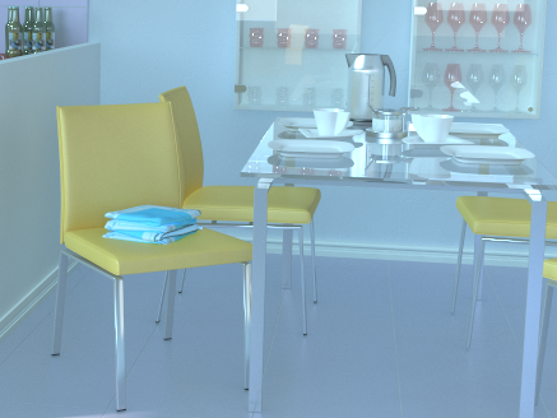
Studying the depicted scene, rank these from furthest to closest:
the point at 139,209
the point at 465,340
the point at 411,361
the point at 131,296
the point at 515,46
the point at 515,46, the point at 131,296, the point at 465,340, the point at 411,361, the point at 139,209

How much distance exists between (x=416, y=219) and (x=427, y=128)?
1226mm

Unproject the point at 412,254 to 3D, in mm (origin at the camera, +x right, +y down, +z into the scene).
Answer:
(501, 169, 4390)

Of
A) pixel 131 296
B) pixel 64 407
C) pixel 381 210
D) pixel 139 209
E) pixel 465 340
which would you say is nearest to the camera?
pixel 64 407

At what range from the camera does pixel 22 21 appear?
14.2ft

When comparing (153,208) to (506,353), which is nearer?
(153,208)

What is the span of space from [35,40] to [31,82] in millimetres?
717

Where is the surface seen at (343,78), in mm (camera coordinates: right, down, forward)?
(233, -474, 4130)

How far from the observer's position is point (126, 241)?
2.86 metres

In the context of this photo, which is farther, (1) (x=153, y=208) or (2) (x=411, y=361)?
(2) (x=411, y=361)

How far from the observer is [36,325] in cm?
339

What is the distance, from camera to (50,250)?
374cm

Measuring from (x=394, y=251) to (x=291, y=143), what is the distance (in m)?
1.40

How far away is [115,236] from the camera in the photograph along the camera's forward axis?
289 cm

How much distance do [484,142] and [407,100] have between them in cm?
99

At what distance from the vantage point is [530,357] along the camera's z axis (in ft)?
8.90

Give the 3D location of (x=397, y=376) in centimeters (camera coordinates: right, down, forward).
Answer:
(31, 44, 310)

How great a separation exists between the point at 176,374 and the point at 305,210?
2.10 feet

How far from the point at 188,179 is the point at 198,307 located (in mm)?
432

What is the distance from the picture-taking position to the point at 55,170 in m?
3.75

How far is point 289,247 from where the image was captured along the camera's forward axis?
3.89 metres

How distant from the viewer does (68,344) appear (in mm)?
3224

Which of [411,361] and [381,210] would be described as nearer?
[411,361]
